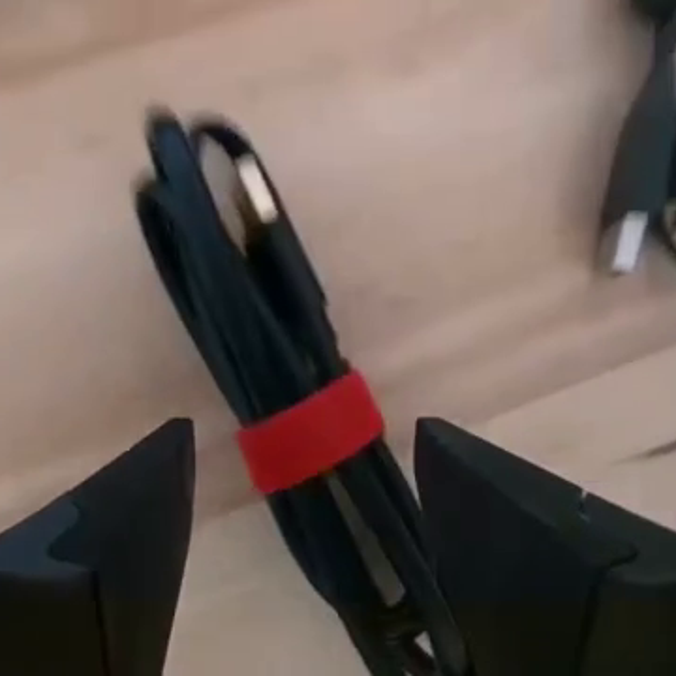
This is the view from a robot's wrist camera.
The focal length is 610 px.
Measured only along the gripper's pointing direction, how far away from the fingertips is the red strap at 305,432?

1.0 centimeters.

